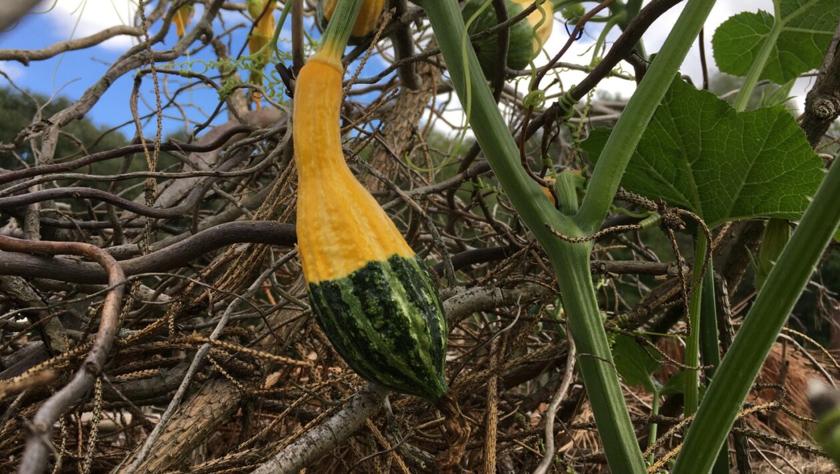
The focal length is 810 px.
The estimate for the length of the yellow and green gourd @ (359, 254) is 17.0 centimeters.
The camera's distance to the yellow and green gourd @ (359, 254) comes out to 40.3 centimeters.
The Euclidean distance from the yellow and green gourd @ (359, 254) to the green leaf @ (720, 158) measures 24.8 centimeters.
